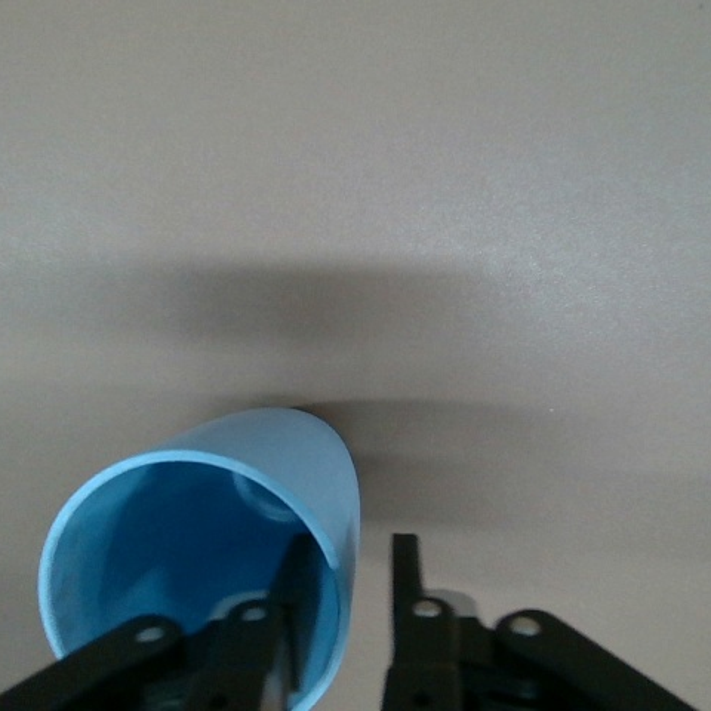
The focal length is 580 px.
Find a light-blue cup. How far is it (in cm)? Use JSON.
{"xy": [185, 526], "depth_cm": 21.2}
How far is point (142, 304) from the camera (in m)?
0.24
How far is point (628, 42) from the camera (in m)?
0.21
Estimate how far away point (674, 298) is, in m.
0.23
